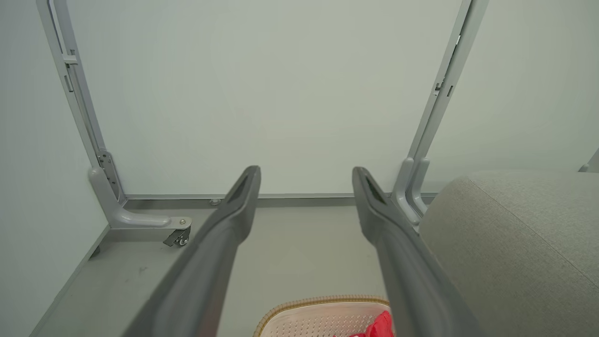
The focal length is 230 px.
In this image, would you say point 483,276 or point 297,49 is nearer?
point 483,276

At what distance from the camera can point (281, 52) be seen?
58.1 centimetres

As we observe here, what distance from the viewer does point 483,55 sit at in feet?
2.176

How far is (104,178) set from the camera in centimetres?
54.9

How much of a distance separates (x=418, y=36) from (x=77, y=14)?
2.699 feet

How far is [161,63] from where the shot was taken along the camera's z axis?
54.9cm

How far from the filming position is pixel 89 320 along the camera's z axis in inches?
18.80

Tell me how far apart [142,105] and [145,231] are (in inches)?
14.01

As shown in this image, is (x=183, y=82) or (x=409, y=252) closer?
(x=409, y=252)

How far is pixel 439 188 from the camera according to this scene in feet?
3.013

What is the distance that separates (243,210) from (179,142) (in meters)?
0.664

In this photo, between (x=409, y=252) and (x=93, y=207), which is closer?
(x=409, y=252)

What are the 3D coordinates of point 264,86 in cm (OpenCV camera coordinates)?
(-9.4, -20.4, 61.7)

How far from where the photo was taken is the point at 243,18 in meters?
0.530

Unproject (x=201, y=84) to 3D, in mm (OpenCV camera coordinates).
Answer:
(-252, -199, 589)

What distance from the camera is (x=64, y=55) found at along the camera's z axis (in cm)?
47.9

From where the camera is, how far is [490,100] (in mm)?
746

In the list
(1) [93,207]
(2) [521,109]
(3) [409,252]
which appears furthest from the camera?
(2) [521,109]

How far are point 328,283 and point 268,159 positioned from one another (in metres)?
0.396

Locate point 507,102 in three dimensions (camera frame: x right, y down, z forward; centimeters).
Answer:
(71.0, -20.4, 75.9)

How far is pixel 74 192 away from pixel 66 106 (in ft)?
0.601

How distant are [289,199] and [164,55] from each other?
2.007ft

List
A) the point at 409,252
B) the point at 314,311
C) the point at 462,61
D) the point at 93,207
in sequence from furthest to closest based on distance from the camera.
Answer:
the point at 462,61
the point at 93,207
the point at 314,311
the point at 409,252
